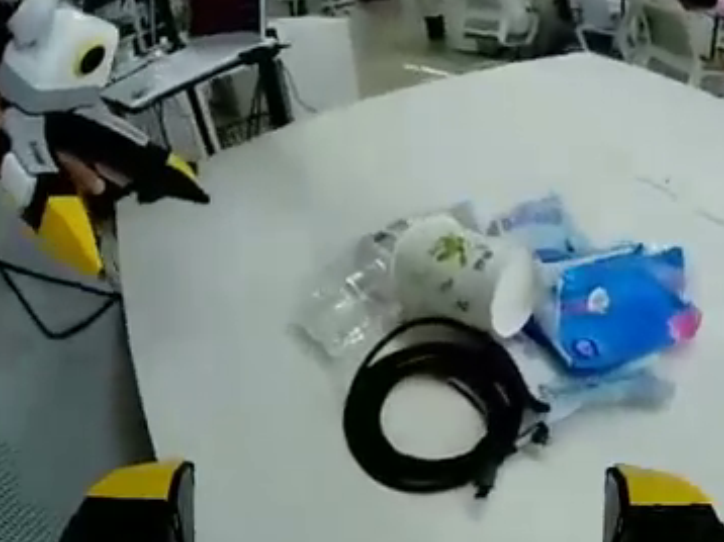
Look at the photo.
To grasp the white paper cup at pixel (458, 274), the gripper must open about 2.2 inches.
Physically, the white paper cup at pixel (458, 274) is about 3.8 inches in length.
